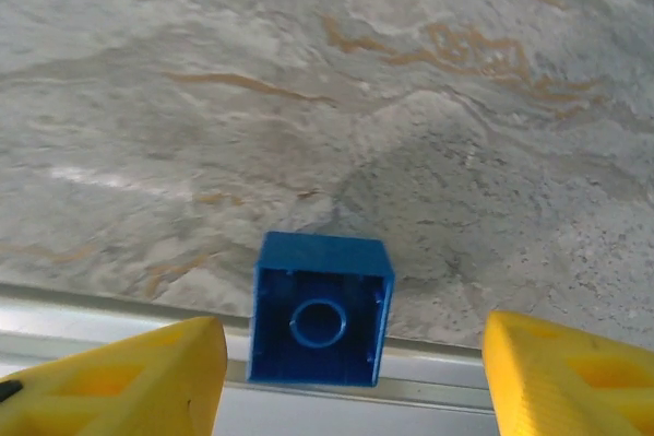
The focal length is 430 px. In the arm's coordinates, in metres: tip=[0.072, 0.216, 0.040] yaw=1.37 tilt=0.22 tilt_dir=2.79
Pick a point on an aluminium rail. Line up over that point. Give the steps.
Aluminium rail: pixel (459, 420)
Going straight down, the gripper lands at: (353, 305)
Error right in the picture ≈ 0.034 m
Error up in the picture ≈ -0.055 m
Picture right, in the arm's axes = (cos(yaw), sin(yaw)) = (cos(1.37), sin(1.37)) = (0.199, 0.980)
Picture up, in the arm's axes = (-sin(yaw), cos(yaw)) = (-0.980, 0.199)
Move = error right · picture right + error up · picture up = 0.034 · (0.199, 0.980) + (-0.055) · (-0.980, 0.199) = (0.061, 0.022) m
New position = tip + move = (0.072, 0.216) + (0.061, 0.022) = (0.133, 0.238) m
Length of the move = √(0.061² + 0.022²) = 0.065 m
Lined up already (within 0.02 m)? 0.065 ≥ 0.02, so no
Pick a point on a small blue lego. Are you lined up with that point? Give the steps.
Small blue lego: pixel (319, 307)
Going straight down, the gripper lands at: (353, 305)
Error right in the picture ≈ -0.009 m
Error up in the picture ≈ -0.001 m
Picture right, in the arm's axes = (cos(yaw), sin(yaw)) = (cos(1.37), sin(1.37)) = (0.199, 0.980)
Picture up, in the arm's axes = (-sin(yaw), cos(yaw)) = (-0.980, 0.199)
Move = error right · picture right + error up · picture up = -0.009 · (0.199, 0.980) + (-0.001) · (-0.980, 0.199) = (-0.001, -0.009) m
New position = tip + move = (0.072, 0.216) + (-0.001, -0.009) = (0.071, 0.207) m
Length of the move = √((-0.001)² + (-0.009)²) = 0.009 m
Lined up (within 0.02 m)? 0.009 < 0.02, so yes
